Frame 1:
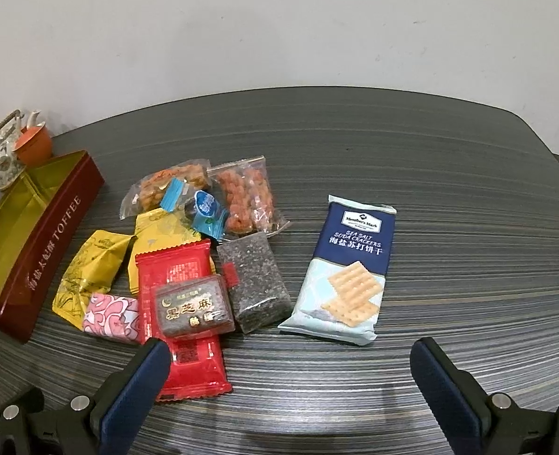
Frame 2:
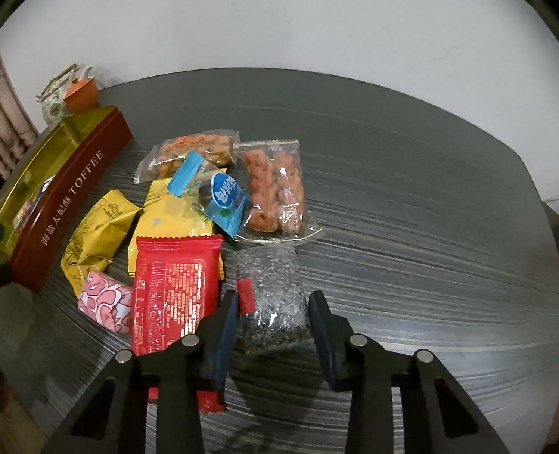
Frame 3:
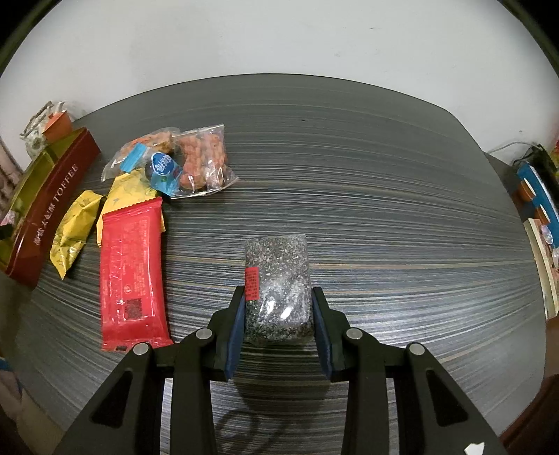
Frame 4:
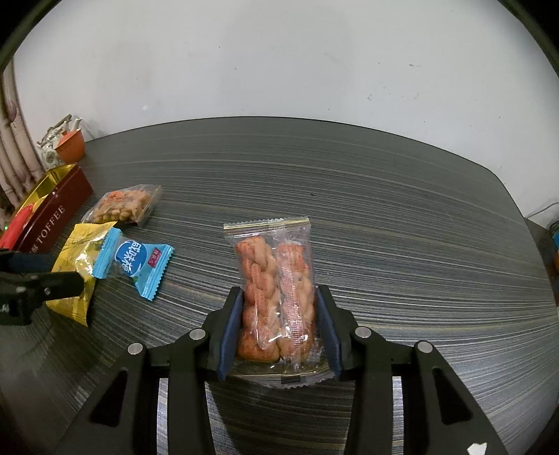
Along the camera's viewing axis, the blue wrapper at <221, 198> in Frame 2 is 143mm out.
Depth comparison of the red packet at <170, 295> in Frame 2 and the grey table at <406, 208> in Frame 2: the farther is the grey table.
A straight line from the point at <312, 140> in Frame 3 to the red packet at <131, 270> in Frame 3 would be 209mm long.
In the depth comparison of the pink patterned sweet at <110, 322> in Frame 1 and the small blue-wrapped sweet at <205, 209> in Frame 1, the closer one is the pink patterned sweet.
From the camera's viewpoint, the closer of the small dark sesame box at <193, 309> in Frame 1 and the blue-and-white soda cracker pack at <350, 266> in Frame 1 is the small dark sesame box.
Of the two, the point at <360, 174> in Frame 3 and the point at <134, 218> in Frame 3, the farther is the point at <360, 174> in Frame 3.
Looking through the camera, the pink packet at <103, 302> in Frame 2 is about 110mm away.
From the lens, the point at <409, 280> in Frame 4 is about 132mm away.
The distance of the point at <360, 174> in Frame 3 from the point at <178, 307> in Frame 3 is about 192mm.
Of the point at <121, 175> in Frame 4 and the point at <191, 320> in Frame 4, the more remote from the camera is the point at <121, 175> in Frame 4.
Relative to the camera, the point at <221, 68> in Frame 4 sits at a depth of 268mm.
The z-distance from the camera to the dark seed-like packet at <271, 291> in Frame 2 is 107mm.
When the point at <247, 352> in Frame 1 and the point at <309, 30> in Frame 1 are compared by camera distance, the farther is the point at <309, 30> in Frame 1.
